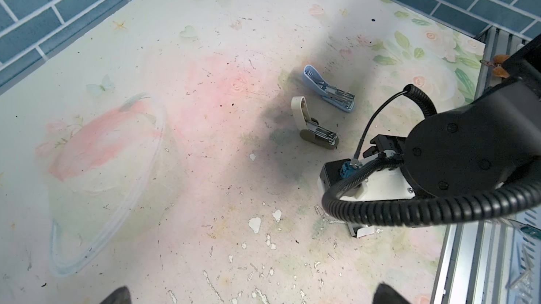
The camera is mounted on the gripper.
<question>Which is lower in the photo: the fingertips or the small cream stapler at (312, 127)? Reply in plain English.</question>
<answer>The fingertips are lower in the photo.</answer>
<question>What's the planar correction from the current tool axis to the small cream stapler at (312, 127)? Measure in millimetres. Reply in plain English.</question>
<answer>To center the small cream stapler at (312, 127) on the tool axis, the gripper moves 106 mm right and 57 mm down.</answer>
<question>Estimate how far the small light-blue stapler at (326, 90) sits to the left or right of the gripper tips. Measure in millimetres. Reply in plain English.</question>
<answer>The left/right gap between the gripper fingers and the small light-blue stapler at (326, 90) measures 144 mm right.</answer>
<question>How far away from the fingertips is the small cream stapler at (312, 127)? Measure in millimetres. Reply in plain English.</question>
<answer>The gap from the gripper tips to the small cream stapler at (312, 127) is around 336 mm.</answer>
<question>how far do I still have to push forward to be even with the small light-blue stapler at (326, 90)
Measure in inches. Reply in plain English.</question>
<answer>Depth-wise, along the approach, the small light-blue stapler at (326, 90) lies in front of the fingers by 15.1 in.</answer>
